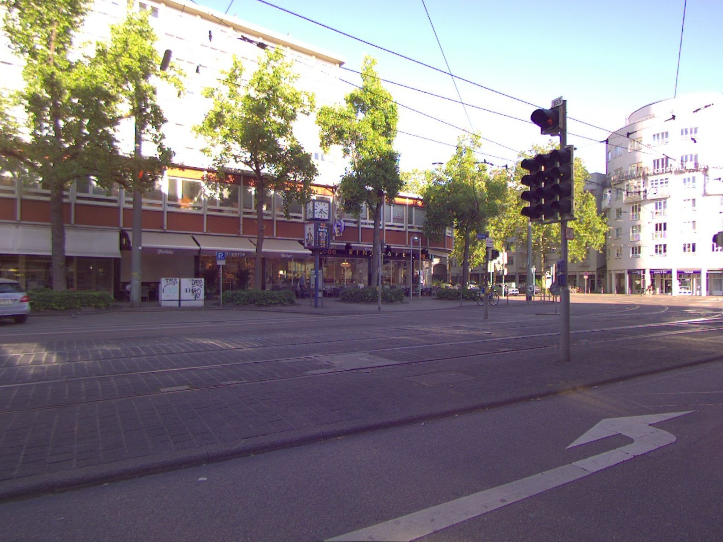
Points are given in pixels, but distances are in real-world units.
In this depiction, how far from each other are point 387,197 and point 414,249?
8036 millimetres

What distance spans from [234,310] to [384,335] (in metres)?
12.3

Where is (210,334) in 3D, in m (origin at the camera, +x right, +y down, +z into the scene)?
(-3.55, 1.45, 10.52)

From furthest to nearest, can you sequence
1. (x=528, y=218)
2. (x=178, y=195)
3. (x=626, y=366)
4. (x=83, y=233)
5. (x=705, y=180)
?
(x=705, y=180), (x=178, y=195), (x=83, y=233), (x=528, y=218), (x=626, y=366)

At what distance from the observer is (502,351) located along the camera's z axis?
8.25 m

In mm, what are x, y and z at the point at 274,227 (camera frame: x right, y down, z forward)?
(-5810, -2798, 29829)

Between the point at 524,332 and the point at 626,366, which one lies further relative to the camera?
the point at 524,332

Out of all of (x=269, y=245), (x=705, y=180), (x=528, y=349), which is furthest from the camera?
(x=705, y=180)

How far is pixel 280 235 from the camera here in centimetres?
3011

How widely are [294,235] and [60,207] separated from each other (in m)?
13.3

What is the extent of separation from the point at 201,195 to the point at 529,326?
70.4ft

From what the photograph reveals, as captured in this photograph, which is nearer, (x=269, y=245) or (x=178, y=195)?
(x=269, y=245)

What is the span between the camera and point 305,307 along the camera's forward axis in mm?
21820

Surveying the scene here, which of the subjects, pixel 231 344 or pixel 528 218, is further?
pixel 231 344

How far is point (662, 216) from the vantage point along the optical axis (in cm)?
5860

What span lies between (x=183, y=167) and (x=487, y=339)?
22.7 m

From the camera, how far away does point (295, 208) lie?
31.1 m

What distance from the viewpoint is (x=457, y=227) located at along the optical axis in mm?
33814

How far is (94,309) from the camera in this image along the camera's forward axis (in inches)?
753

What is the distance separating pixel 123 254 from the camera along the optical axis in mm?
26670

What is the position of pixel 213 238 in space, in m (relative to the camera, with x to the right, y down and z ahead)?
(-8.91, -1.88, 26.82)

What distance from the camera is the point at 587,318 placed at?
1525 cm

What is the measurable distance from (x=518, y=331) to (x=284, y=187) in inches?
882
